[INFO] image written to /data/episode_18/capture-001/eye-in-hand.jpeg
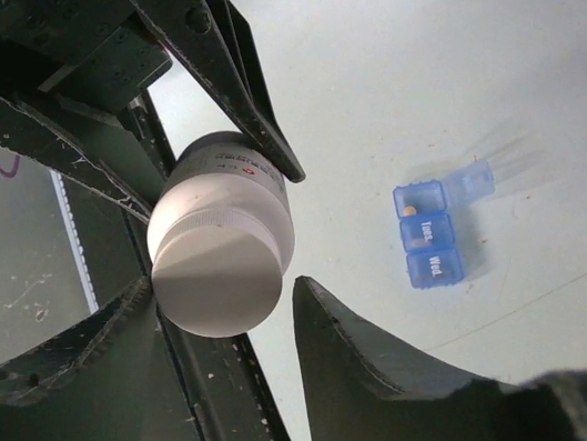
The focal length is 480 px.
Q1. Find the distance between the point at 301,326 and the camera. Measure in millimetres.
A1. 131 mm

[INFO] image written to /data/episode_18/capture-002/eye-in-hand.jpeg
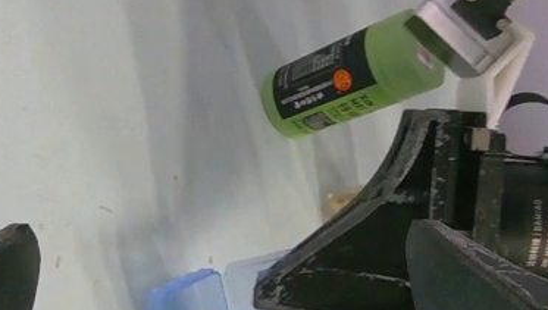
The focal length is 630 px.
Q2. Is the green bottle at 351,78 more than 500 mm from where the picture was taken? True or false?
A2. false

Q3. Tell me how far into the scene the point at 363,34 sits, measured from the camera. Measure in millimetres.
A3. 375 mm

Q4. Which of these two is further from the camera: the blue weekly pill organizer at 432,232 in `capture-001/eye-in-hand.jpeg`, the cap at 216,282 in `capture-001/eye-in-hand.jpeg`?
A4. the blue weekly pill organizer

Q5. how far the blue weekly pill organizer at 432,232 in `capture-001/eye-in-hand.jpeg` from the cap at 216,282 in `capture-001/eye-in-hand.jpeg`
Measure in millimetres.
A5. 290 mm

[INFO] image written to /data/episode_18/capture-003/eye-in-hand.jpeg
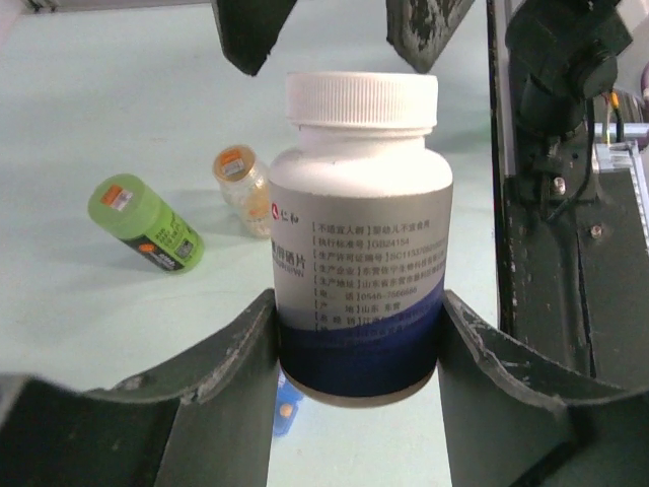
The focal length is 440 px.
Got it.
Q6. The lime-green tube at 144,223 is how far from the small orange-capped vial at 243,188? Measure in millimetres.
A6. 86 mm

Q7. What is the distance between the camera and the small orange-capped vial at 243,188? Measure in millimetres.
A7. 379 mm

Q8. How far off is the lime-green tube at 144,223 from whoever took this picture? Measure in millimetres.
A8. 378 mm

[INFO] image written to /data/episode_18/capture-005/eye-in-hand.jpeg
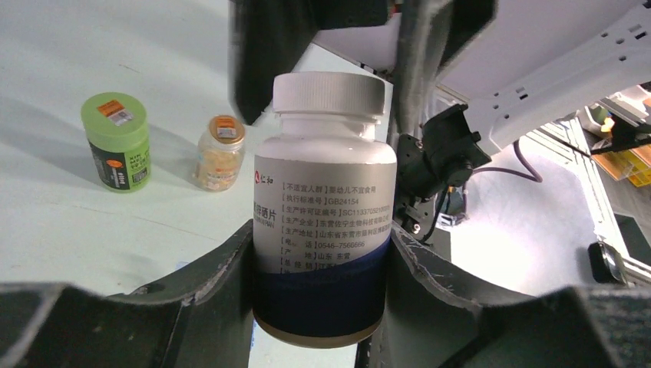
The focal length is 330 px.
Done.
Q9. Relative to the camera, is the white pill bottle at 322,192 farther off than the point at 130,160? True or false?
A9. false

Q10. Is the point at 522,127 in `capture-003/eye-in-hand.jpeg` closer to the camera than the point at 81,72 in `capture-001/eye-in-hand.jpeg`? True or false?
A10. false

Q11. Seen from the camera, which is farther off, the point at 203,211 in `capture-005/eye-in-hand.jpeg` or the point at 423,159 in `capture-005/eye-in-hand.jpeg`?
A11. the point at 423,159 in `capture-005/eye-in-hand.jpeg`

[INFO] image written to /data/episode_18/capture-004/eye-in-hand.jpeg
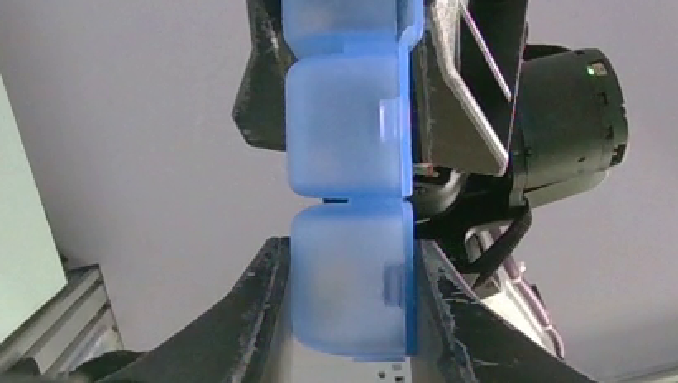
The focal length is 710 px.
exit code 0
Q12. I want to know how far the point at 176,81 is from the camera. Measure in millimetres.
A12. 789 mm

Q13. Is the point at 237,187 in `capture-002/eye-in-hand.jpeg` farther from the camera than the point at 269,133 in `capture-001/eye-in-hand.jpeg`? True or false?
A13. true

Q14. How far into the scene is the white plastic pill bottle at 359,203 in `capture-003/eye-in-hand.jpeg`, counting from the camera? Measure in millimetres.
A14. 96 mm

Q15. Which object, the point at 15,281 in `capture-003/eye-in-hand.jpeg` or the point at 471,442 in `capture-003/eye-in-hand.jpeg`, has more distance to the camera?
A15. the point at 15,281 in `capture-003/eye-in-hand.jpeg`

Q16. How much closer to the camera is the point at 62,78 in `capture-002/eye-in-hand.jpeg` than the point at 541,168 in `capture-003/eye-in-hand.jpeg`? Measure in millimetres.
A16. 93 mm

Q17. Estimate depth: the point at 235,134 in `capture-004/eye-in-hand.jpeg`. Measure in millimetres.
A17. 803 mm

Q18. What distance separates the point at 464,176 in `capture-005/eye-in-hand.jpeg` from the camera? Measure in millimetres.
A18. 436 mm

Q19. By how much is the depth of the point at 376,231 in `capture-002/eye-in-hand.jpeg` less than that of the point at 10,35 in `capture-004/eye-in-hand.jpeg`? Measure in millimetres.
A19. 482 mm

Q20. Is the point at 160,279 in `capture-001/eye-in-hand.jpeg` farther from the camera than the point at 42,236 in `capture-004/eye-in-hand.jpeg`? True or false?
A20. false

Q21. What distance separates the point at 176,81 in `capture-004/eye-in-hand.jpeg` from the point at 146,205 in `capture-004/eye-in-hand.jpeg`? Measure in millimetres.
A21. 146 mm

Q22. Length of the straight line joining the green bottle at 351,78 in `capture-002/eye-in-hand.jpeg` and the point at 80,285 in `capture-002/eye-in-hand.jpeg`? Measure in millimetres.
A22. 195 mm

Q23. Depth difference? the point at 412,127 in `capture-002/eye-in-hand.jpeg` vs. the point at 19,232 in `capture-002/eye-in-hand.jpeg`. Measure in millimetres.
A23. 155 mm

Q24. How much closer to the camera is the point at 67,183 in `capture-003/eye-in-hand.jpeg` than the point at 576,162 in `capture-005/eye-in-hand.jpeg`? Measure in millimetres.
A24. 276 mm

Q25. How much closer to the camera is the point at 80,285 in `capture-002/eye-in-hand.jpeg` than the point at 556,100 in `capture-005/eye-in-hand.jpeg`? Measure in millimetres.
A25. 76 mm

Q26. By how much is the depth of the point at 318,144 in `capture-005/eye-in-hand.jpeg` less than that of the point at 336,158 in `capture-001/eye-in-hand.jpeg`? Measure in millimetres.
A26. 354 mm

